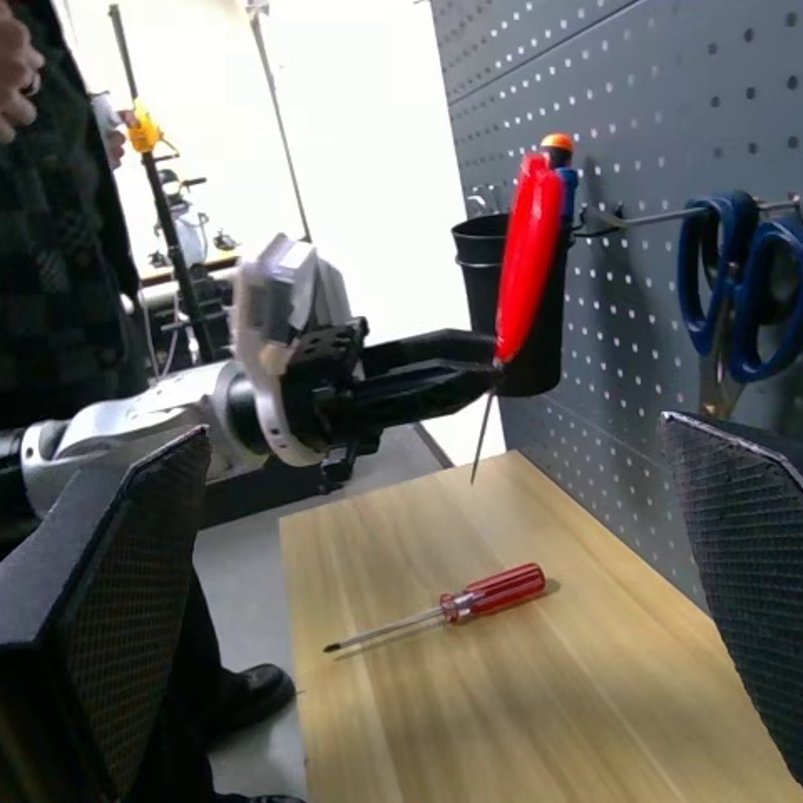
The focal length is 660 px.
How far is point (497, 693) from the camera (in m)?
0.446
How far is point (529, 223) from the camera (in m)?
0.385
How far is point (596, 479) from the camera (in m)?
0.592
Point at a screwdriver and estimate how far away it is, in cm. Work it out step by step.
Location: (514, 586)
Edge pixels: (325, 651), (545, 575)
Size in the image = √((545 − 325)² + (651 − 575)²) = 233 px
Actual size ≈ 18.6 cm
Distance = focal length × actual size / size in the image = 660 × 18.6 / 233 = 52.7 cm
